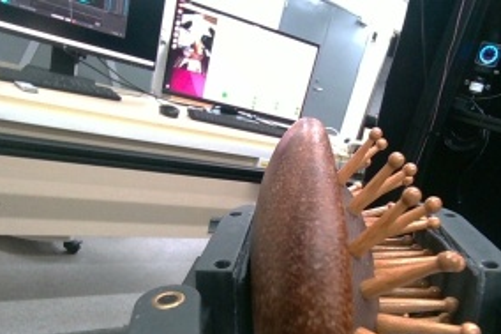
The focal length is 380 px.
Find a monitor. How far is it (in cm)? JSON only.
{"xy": [239, 66], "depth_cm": 156.3}
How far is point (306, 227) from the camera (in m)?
0.075
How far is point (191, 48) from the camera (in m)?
1.472
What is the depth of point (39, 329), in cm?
123.5
